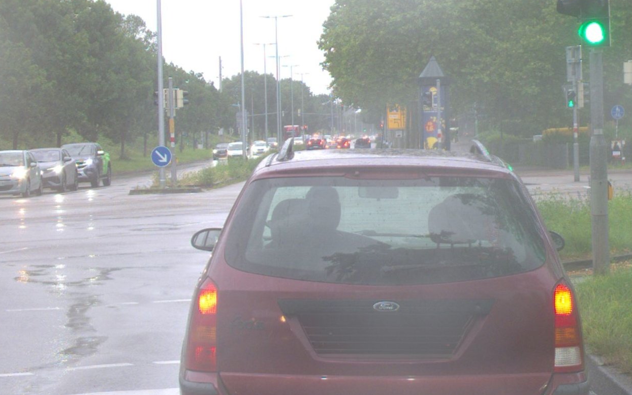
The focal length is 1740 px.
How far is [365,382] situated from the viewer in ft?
21.1

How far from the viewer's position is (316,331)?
21.3ft

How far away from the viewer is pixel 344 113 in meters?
6.50

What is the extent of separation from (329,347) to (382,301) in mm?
259

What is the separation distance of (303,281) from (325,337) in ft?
0.81

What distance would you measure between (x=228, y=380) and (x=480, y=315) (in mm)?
971

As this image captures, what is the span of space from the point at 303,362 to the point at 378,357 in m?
0.28

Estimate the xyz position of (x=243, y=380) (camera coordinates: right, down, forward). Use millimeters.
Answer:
(-268, 668, 6456)

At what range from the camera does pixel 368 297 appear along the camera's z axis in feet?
21.2

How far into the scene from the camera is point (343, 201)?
645 centimetres

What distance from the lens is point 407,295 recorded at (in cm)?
649

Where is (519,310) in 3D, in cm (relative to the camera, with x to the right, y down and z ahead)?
(76, 42, 646)

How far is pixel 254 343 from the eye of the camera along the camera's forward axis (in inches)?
255

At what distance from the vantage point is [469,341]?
6.45m

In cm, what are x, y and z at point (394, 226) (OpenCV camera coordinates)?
(29, 11, 646)

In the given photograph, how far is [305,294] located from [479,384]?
723 millimetres

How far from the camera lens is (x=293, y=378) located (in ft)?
21.1

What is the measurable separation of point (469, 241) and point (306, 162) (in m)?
0.67
